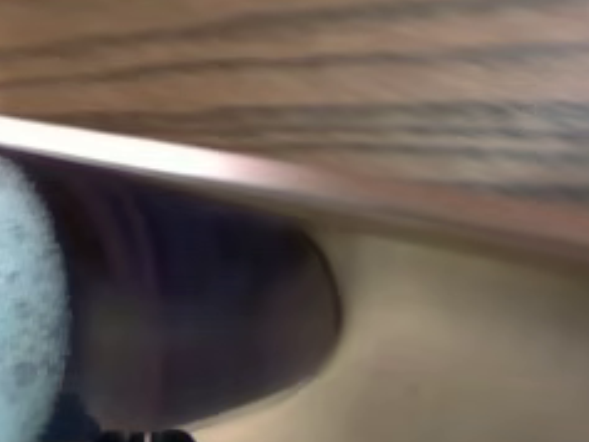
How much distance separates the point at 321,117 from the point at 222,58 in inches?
1.09

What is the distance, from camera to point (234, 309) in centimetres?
12.7

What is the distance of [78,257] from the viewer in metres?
0.090

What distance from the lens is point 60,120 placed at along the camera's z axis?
0.634 feet

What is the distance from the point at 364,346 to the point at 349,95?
5.1 centimetres

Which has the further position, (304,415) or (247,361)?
(304,415)

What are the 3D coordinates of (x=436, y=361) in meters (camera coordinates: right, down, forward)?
(0.025, 0.026, 0.159)

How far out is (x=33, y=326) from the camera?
0.081 meters

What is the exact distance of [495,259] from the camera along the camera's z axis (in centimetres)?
15.6

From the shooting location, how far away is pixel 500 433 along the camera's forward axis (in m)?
0.155

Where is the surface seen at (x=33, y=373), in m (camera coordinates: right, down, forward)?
(-0.027, 0.016, 0.082)

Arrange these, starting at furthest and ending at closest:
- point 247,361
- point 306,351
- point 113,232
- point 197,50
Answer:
point 197,50 → point 306,351 → point 247,361 → point 113,232

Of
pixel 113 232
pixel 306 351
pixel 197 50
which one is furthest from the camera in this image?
pixel 197 50

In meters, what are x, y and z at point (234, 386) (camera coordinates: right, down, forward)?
(-0.010, 0.027, 0.134)

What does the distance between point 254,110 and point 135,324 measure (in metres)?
0.085

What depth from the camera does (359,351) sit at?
164 mm

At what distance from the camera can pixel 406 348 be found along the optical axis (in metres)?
0.161

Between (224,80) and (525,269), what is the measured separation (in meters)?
0.073

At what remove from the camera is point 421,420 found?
159 mm

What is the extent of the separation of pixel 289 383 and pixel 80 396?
6.9cm

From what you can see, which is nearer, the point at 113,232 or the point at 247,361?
the point at 113,232

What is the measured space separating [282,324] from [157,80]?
72 millimetres
